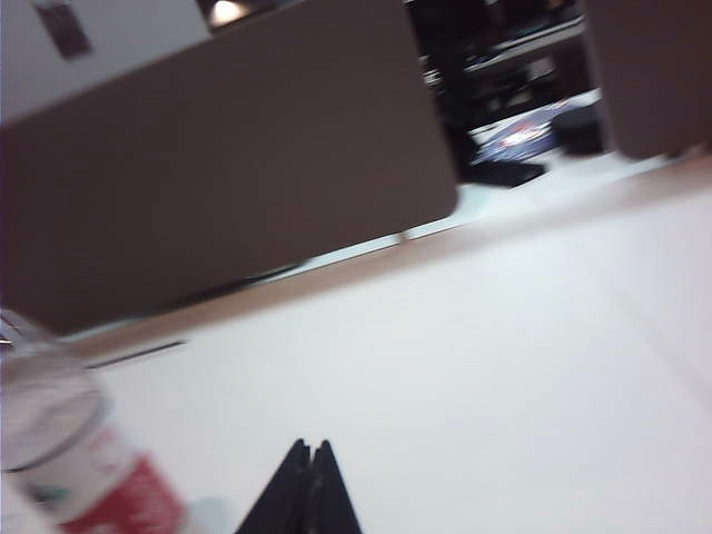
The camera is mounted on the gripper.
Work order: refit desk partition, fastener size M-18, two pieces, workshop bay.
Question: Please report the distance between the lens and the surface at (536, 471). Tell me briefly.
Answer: Approximately 30.8cm.

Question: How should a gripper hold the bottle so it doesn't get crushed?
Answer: Gently, around its sides

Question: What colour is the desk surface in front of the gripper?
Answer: The desk surface is white.

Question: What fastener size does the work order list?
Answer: M-18

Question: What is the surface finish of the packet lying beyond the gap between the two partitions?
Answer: Shiny, with bright reflections

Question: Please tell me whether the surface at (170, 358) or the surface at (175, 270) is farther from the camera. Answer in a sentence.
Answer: I'd go with the surface at (175, 270).

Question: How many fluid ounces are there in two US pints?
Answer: There are 32 US fluid ounces in two US pints.

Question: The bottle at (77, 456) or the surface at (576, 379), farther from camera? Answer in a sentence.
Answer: The surface at (576, 379) is farther.

